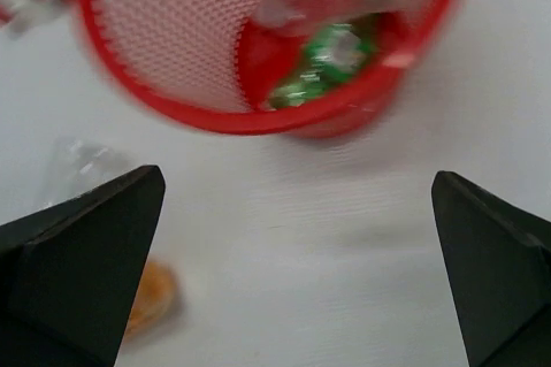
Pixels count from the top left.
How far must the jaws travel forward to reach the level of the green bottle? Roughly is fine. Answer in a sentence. Ignoring sideways offset, the green bottle is ahead of the fingertips along the tool axis by 10 in.
